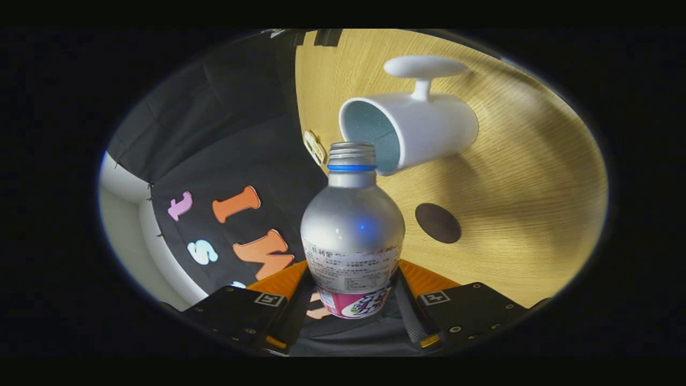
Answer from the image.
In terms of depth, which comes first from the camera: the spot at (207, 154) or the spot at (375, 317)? The spot at (207, 154)
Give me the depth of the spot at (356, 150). 8.8 cm
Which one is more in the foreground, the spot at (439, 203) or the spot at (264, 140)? The spot at (439, 203)
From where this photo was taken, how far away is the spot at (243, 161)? 61.3 cm
